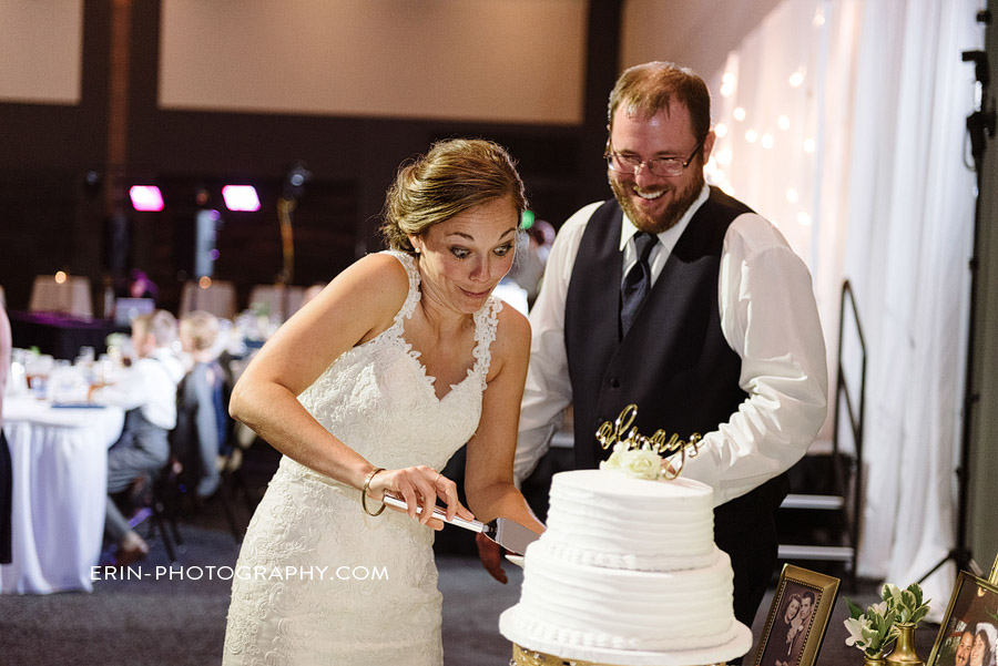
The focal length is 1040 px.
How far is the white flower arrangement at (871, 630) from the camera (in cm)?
150.9
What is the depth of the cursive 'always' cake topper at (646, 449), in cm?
135.4
